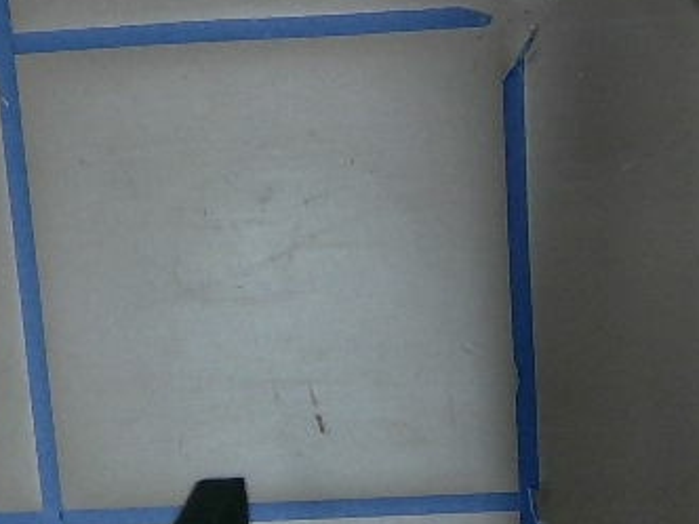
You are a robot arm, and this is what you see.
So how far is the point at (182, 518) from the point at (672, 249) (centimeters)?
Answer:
37.8 centimeters
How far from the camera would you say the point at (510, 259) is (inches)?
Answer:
Roughly 18.6 inches from the viewpoint.
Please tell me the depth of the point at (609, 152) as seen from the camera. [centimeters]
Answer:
Its depth is about 45.6 centimeters.
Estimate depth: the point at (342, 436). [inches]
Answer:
Depth: 19.8 inches.
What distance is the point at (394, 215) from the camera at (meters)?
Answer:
0.476 meters, roughly.
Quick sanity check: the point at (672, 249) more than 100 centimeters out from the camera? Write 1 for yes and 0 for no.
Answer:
0
